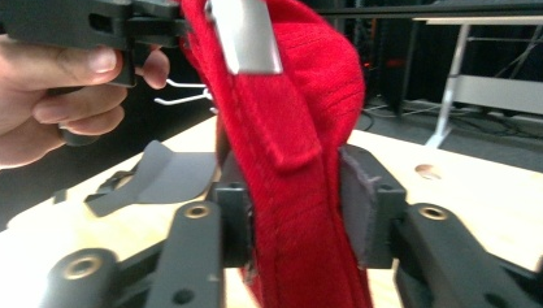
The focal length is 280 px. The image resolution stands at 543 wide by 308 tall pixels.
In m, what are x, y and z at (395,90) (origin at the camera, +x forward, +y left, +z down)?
(1.805, -0.793, -0.407)

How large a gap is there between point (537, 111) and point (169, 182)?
5.746 ft

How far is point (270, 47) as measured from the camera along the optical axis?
105 mm

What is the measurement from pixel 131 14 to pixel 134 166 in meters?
0.550

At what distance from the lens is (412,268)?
0.214ft

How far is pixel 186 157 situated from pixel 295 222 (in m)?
0.496

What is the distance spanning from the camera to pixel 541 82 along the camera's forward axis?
4.374 ft

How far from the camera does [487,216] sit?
39.9 centimetres

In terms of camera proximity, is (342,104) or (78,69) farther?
(78,69)

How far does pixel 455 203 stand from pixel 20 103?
507 mm

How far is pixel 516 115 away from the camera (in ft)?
6.027

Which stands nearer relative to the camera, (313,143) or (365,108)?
(313,143)

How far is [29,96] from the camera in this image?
0.485ft

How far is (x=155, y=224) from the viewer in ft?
1.479

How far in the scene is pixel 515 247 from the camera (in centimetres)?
35.3

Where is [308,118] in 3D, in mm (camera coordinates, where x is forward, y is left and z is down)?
(107, -14, -13)

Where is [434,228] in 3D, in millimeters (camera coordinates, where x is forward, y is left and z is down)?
(63, -36, 17)

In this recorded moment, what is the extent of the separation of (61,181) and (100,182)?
864 millimetres

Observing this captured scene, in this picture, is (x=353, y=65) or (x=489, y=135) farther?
(x=489, y=135)

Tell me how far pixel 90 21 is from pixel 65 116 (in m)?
0.072

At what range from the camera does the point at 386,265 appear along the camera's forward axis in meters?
0.078

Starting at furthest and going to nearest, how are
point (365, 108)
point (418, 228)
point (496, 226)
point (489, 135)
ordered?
point (365, 108) → point (489, 135) → point (496, 226) → point (418, 228)

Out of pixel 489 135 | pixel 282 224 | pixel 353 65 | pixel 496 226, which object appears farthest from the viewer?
pixel 489 135
